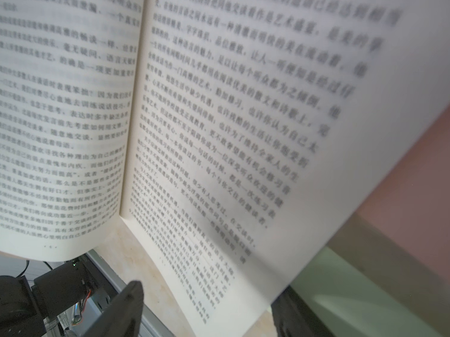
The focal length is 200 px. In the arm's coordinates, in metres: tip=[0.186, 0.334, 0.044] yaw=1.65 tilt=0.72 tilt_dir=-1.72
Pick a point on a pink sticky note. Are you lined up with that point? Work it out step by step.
Pink sticky note: pixel (434, 195)
Where the gripper would land if lowered vertically: (231, 255)
Error right in the image ≈ 0.064 m
Error up in the image ≈ 0.051 m
Image right, in the arm's axes = (cos(yaw), sin(yaw)) = (cos(1.65), sin(1.65)) = (-0.079, 0.997)
Image up, in the arm's axes = (-sin(yaw), cos(yaw)) = (-0.997, -0.079)
Move = error right × image right + error up × image up = 0.064 × (-0.079, 0.997) + 0.051 × (-0.997, -0.079) = (-0.056, 0.060) m
Goal = tip + move = (0.186, 0.334) + (-0.056, 0.060) = (0.130, 0.394) m
Length of the move = √((-0.056)² + 0.060²) = 0.082 m
Lined up (within 0.02 m)? 0.082 ≥ 0.02, so no
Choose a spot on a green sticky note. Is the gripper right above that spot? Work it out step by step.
Green sticky note: pixel (356, 288)
Where the gripper would land if lowered vertically: (231, 255)
Error right in the image ≈ 0.054 m
Error up in the image ≈ 0.008 m, ignoring height (the point only appears below the landing spot because of the viewpoint)
Image right, in the arm's axes = (cos(yaw), sin(yaw)) = (cos(1.65), sin(1.65)) = (-0.079, 0.997)
Image up, in the arm's axes = (-sin(yaw), cos(yaw)) = (-0.997, -0.079)
Move = error right × image right + error up × image up = 0.054 × (-0.079, 0.997) + 0.008 × (-0.997, -0.079) = (-0.012, 0.053) m
Goal = tip + move = (0.186, 0.334) + (-0.012, 0.053) = (0.174, 0.387) m
Length of the move = √((-0.012)² + 0.053²) = 0.054 m
Lined up (within 0.02 m)? 0.054 ≥ 0.02, so no
